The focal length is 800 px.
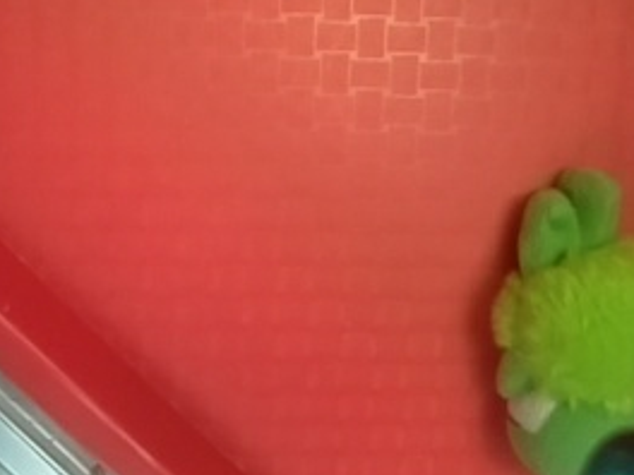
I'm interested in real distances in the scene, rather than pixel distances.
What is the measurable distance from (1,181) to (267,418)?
0.089 meters

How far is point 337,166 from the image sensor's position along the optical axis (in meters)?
0.195

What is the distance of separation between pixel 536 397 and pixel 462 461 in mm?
42

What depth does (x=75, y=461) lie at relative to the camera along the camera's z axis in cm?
19.1

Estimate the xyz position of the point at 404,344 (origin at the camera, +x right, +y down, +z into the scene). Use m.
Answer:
(0.022, 0.027, 0.203)

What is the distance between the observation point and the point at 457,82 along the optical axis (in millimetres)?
195

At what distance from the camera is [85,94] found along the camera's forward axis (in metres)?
0.188

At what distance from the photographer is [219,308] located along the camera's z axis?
197 millimetres

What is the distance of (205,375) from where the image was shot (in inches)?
7.84

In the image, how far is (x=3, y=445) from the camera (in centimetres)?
19.0

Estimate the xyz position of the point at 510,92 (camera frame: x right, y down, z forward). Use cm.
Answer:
(4.7, -3.5, 19.7)

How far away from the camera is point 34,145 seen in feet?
0.617

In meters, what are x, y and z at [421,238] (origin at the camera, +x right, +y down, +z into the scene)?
(0.026, 0.000, 0.199)

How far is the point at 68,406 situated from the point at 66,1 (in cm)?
9.5

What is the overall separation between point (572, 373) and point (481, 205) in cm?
5.0

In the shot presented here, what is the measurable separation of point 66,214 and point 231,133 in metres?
0.045

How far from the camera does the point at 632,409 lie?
0.562 ft

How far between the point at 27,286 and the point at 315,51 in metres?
0.090
